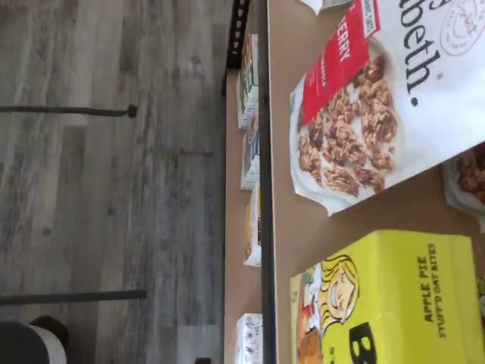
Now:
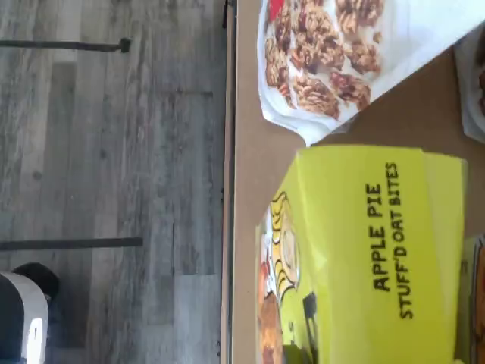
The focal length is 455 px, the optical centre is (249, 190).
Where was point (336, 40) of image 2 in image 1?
[360, 147]
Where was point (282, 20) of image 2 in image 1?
[315, 126]
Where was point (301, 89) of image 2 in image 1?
[330, 175]
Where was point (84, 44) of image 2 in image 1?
[94, 110]
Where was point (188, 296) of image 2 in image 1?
[190, 346]
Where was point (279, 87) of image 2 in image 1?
[311, 172]
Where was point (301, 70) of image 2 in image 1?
[331, 162]
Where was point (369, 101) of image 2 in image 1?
[384, 187]
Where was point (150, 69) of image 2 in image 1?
[155, 132]
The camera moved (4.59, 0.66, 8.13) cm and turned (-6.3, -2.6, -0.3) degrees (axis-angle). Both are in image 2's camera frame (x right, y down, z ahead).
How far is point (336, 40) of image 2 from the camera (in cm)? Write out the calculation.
Same point in image 1: (360, 147)
Lens distortion: small
Without the rotation = (360, 147) rotated by (6.3, 2.6, 0.3) degrees = (385, 96)
Disparity in y = 96 − 40 = 56 px
Pixels from centre = 96 − 190 = -94 px
Depth = (focal length × move down − pixels from centre × move ahead) / disparity = (455 × 0.66 − (-94) × 8.13) / 56 = (300.3 − (-764.22)) / 56 = 1064.52 / 56 = 19.0 cm
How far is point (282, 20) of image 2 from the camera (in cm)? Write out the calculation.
Same point in image 1: (315, 126)
Lens distortion: small
Without the rotation = (315, 126) rotated by (6.3, 2.6, 0.3) degrees = (338, 74)
Disparity in x = 338 − 282 = 56 px
Pixels from centre = 338 − 249 = 89 px
Depth = (focal length × move right − pixels from centre × move ahead) / disparity = (455 × 4.59 − 89 × 8.13) / 56 = (2088.45 − 723.57) / 56 = 1364.88 / 56 = 24.4 cm
